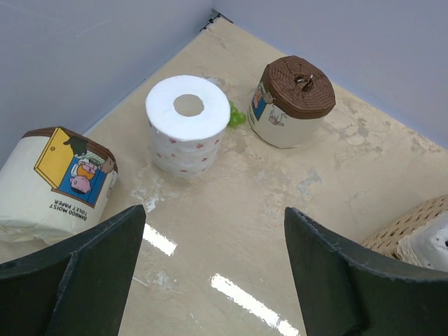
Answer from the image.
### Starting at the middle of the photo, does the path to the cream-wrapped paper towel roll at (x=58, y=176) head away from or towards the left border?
towards

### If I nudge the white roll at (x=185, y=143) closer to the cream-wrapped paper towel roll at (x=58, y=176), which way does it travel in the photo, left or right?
left

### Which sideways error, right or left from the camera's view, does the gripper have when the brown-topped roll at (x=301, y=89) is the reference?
left

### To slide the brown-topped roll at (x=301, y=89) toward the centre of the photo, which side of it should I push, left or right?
right

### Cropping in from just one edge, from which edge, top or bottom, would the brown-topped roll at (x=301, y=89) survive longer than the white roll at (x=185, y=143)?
bottom

